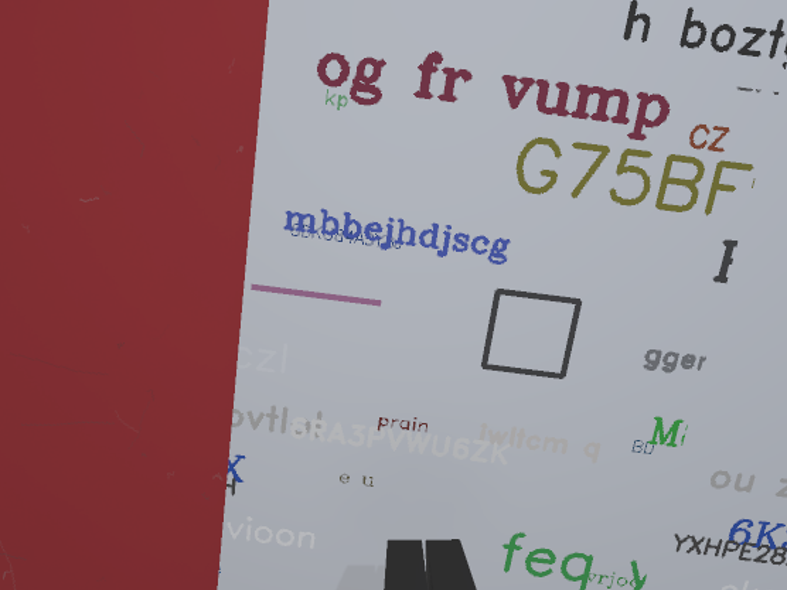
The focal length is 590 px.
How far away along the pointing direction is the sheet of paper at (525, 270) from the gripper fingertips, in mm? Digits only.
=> 32
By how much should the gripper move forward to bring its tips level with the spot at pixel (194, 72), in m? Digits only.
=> 0.031
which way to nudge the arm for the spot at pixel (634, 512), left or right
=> right
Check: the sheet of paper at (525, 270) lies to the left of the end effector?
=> No.
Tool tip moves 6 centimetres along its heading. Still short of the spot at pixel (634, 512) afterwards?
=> No.
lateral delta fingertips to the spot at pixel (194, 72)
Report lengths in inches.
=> left by 2.3
